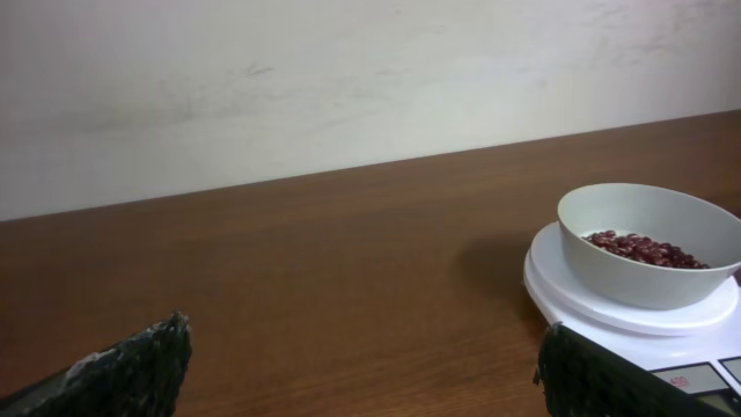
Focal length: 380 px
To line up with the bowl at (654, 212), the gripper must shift right.
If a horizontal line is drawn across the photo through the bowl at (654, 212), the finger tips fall below it.
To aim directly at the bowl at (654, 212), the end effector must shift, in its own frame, down.
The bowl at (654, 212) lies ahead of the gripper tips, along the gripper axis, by 21.3 centimeters.
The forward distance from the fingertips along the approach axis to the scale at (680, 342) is 11.8 centimeters.
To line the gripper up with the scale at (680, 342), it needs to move 21.2 centimeters to the right.
